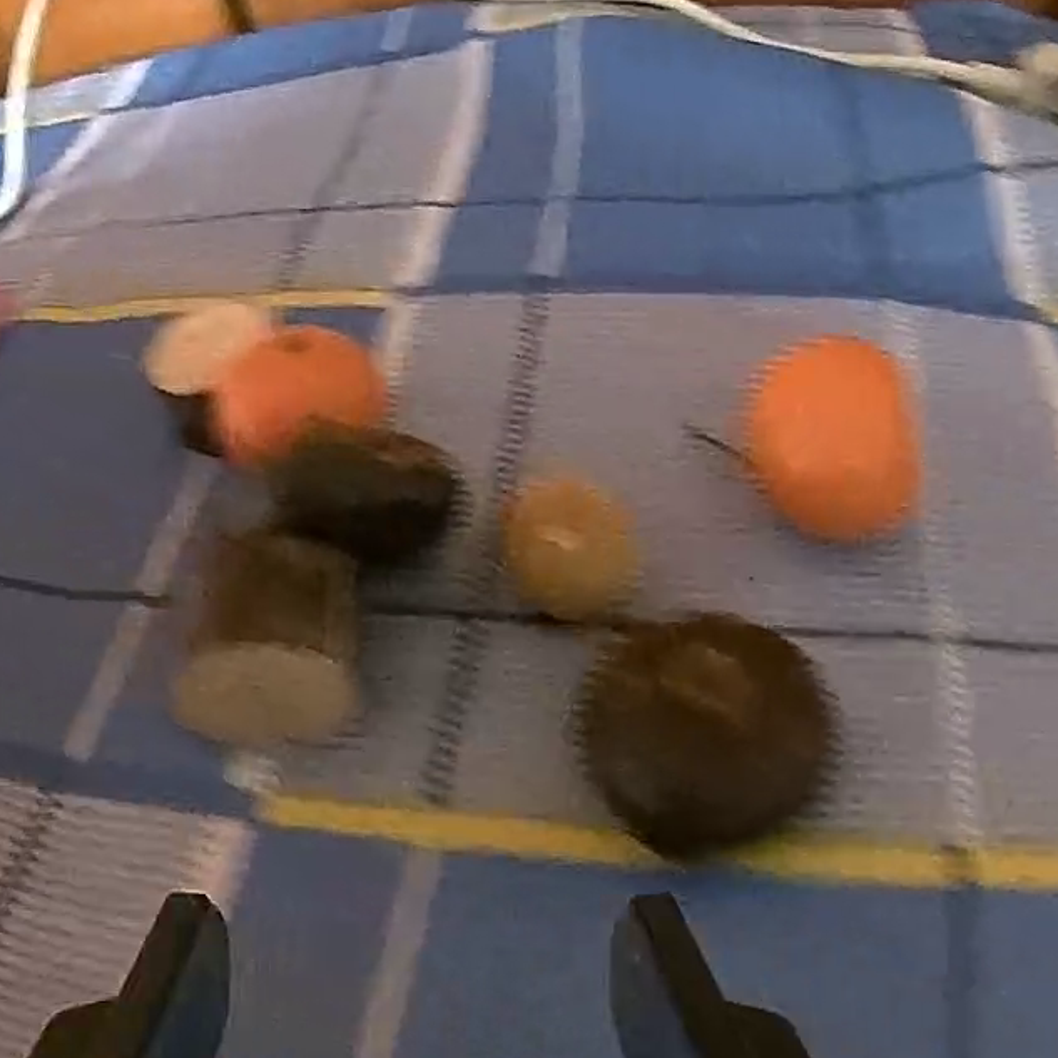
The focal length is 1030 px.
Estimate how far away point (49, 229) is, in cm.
34.4
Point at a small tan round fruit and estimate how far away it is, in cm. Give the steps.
Location: (574, 559)
Opposite edges: (554, 474), (586, 620)
Size in the image = sqrt((586 - 554)**2 + (620 - 474)**2) = 149 px
Real size ~ 2.8 cm
Distance from the camera = focal length * real size / size in the image = 1030 * 2.8 / 149 = 19.4 cm
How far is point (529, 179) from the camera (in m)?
0.30
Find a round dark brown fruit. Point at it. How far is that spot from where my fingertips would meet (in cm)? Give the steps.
Where the fingertips would meet: at (426, 925), depth ~ 12.9 cm
Round dark brown fruit: at (704, 717), depth ~ 15.7 cm
Forward = object depth - fingertip depth = 15.7 - 12.9 = 2.8 cm
Right of the fingertips ~ 4.4 cm
Down from the fingertips ~ -2.5 cm
Distance = sqrt(forward**2 + right**2 + down**2) = sqrt(2.8**2 + 4.4**2 + (-2.5)**2) = 5.8 cm
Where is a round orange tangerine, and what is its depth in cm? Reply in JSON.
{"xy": [834, 447], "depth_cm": 17.5}
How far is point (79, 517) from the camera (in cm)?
24.6
